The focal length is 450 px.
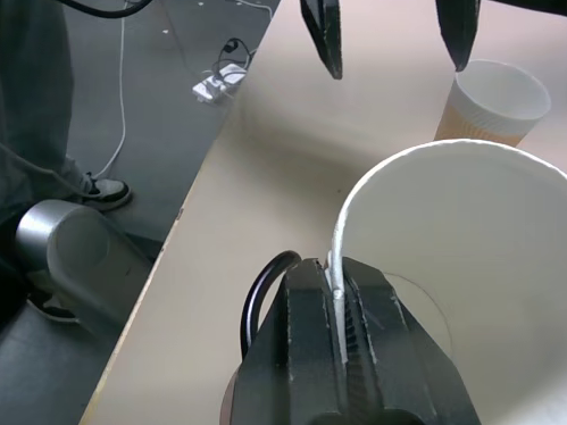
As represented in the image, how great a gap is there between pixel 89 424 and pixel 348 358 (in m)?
0.223

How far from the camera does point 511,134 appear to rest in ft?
1.072

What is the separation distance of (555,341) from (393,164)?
6.9cm

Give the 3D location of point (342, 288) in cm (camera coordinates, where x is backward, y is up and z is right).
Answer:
(-7.8, -1.3, 1.0)

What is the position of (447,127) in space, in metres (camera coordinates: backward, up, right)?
(-0.355, 0.067, 0.129)

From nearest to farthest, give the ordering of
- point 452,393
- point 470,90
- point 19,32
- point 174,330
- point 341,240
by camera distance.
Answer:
point 452,393, point 341,240, point 174,330, point 470,90, point 19,32

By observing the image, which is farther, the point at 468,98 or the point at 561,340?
the point at 468,98

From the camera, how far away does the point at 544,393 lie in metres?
0.116

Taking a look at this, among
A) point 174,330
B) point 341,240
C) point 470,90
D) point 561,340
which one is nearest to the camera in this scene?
point 341,240

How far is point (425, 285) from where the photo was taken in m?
0.147

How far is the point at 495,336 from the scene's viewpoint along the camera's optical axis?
13.4 centimetres

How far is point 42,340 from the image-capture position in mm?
992

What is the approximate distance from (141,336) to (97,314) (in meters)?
0.225

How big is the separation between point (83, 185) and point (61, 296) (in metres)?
0.752

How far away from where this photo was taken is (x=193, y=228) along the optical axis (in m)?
0.323

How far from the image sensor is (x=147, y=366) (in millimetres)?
258

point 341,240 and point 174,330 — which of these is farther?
point 174,330

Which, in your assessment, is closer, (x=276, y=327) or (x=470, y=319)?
(x=276, y=327)

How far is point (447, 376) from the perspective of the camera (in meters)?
0.062

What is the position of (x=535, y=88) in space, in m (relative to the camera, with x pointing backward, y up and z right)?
(-0.344, 0.095, 0.193)

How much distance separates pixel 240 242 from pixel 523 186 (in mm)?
231

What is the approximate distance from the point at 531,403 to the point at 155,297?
0.225 m

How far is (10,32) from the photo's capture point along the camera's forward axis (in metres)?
0.721
